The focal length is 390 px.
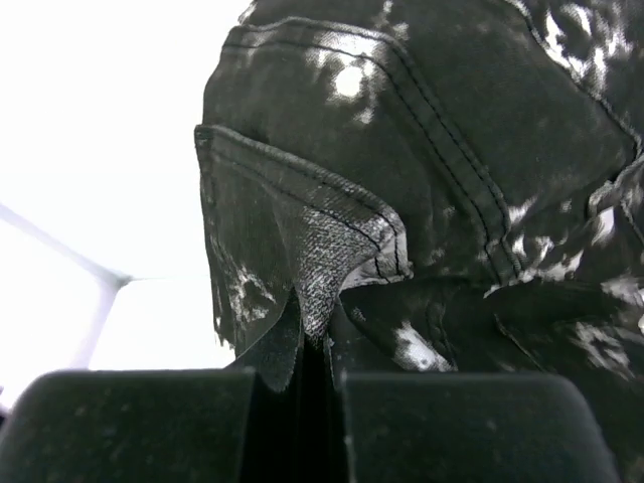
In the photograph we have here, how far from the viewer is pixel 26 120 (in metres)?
0.600

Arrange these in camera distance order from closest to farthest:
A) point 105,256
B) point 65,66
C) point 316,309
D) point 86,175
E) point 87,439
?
1. point 87,439
2. point 316,309
3. point 65,66
4. point 86,175
5. point 105,256

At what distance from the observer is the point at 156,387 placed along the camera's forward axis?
34 mm

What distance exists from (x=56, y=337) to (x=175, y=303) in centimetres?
27.0

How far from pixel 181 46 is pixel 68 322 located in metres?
0.733

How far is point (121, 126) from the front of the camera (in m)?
0.587

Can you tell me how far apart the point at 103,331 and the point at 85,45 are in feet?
2.306

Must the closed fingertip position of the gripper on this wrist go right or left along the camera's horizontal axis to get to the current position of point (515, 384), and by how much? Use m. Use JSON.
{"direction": "right", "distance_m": 0.019}

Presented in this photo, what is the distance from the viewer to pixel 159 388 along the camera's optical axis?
3.4cm

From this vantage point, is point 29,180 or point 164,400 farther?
point 29,180

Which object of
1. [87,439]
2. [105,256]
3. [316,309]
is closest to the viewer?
[87,439]

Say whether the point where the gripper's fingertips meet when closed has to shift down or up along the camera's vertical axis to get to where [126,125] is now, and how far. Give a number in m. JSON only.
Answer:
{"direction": "up", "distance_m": 0.196}

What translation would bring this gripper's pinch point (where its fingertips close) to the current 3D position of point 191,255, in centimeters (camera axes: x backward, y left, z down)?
(-74.7, 29.1, 0.8)

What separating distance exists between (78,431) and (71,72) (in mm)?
622

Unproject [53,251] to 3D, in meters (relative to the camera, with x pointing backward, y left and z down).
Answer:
(-0.884, 0.604, 0.020)

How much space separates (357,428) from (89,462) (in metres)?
0.022

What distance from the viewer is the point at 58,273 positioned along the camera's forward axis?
0.892m

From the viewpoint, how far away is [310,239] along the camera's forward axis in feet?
0.393

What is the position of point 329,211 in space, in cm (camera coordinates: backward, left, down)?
(-12.1, -0.3, -0.9)

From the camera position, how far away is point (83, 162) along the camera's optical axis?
669 millimetres

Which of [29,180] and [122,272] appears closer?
[29,180]

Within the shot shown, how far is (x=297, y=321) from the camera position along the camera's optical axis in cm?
10.8

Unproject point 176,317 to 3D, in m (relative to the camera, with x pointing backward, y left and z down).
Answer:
(-0.880, 0.322, 0.168)

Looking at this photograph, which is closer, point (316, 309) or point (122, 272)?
point (316, 309)

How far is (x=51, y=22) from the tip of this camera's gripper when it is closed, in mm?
521

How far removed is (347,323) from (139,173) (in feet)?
2.195

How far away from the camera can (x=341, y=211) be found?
0.396 feet
